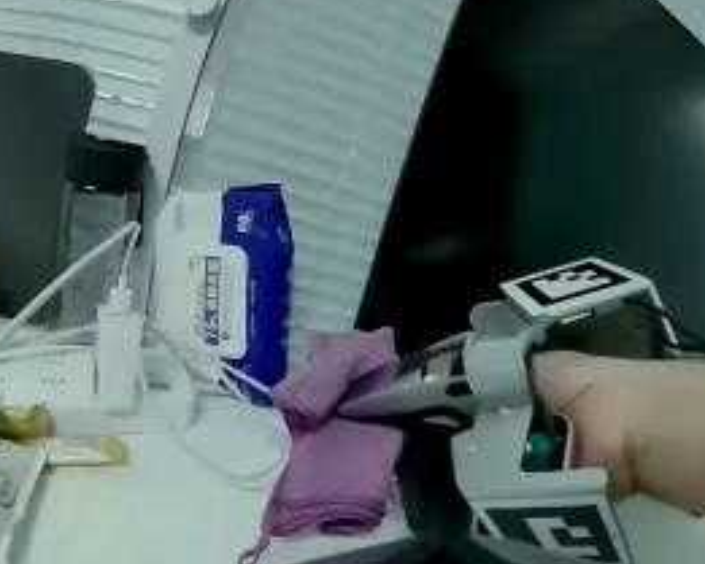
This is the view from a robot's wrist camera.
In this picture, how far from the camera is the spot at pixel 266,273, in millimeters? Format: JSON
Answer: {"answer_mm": 358}
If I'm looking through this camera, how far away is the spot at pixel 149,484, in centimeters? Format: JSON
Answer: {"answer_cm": 25.5}
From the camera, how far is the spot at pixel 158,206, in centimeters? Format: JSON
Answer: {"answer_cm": 38.9}
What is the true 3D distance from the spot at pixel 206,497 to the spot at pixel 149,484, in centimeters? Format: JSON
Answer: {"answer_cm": 4.0}
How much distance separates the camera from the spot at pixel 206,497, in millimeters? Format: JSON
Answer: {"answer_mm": 258}
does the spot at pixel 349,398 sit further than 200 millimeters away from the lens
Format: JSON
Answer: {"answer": true}
